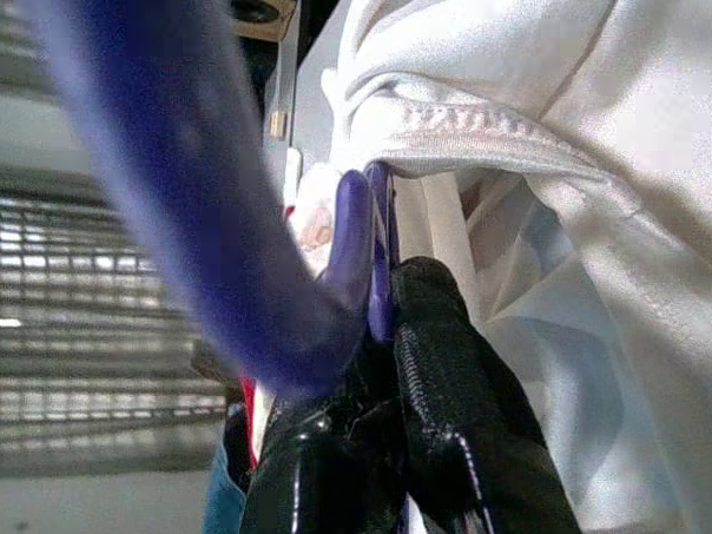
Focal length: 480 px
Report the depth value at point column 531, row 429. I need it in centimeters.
6.1 cm
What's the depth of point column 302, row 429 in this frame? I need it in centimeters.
6.1 cm
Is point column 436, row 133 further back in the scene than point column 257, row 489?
yes
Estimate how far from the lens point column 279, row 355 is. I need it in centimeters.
6.3 cm
